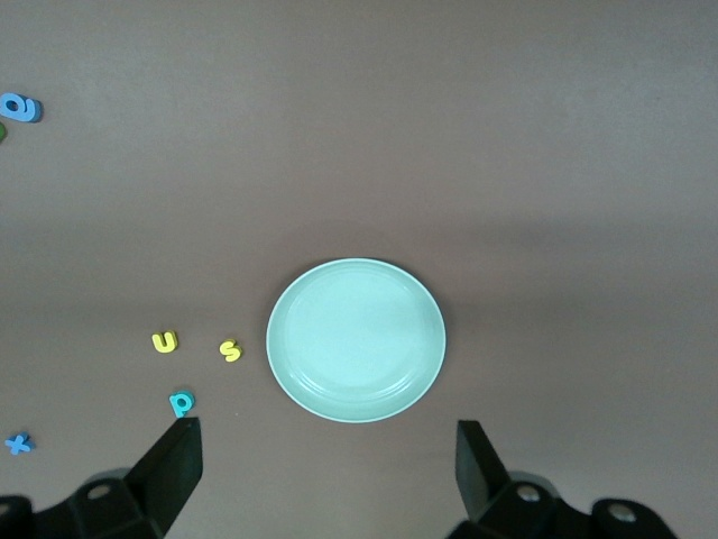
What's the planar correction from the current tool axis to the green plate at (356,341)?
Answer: right by 0.7 centimeters, down by 6.0 centimeters
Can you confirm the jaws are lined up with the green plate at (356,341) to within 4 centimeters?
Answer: no
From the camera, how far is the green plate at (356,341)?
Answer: around 50.0 centimeters
